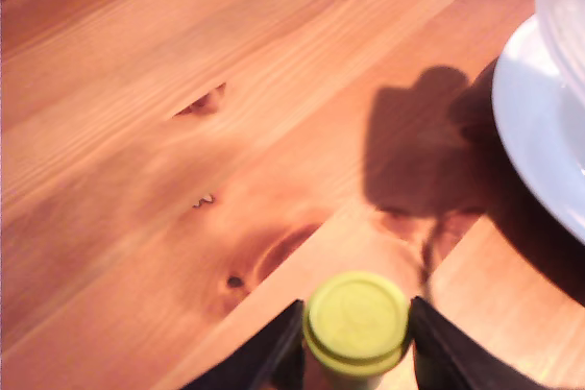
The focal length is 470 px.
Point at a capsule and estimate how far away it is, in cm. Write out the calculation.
Pixel: (357, 321)
Endpoints: (314, 291), (397, 364)
Apparent size = sqrt((397 - 314)^2 + (364 - 291)^2) = 111 px
Real size ≈ 2.8 cm
Distance from the camera = focal length * real size / apparent size = 470 * 2.8 / 111 = 11.9 cm
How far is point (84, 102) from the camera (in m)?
0.229
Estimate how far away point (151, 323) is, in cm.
17.1
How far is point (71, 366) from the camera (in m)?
0.161
